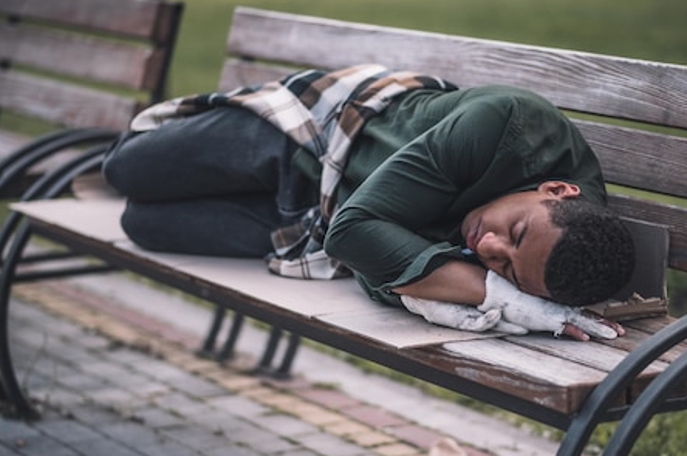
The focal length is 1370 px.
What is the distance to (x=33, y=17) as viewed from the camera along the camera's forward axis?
644 centimetres

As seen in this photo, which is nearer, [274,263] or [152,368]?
[274,263]

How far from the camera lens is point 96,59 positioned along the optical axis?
5.90 meters

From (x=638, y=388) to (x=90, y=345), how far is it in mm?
3258

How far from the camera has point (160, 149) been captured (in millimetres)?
4266

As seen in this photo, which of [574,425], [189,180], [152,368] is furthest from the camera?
[152,368]

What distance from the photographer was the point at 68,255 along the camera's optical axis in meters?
5.11

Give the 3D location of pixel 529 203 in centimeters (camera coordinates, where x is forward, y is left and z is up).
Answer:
(325, -44, 6)

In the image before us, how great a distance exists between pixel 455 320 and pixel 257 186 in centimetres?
110

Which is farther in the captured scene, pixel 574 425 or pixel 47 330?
pixel 47 330

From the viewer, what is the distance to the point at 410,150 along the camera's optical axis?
341cm

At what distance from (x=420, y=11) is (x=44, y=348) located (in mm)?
10393

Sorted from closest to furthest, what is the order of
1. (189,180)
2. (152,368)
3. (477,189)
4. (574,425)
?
(574,425) → (477,189) → (189,180) → (152,368)

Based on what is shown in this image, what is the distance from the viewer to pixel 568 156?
138 inches

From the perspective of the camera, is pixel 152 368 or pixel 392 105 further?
pixel 152 368

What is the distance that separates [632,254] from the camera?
3.25 meters

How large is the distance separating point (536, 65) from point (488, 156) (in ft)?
2.85

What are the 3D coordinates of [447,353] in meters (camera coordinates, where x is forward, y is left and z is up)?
(3.11, -0.24, -0.28)

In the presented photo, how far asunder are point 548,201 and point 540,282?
0.20m

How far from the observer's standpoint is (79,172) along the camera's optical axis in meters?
4.91

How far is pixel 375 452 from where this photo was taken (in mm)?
4585

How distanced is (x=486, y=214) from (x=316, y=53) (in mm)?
1736

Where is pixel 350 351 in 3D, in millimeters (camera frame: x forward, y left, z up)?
(3440, -17, -310)
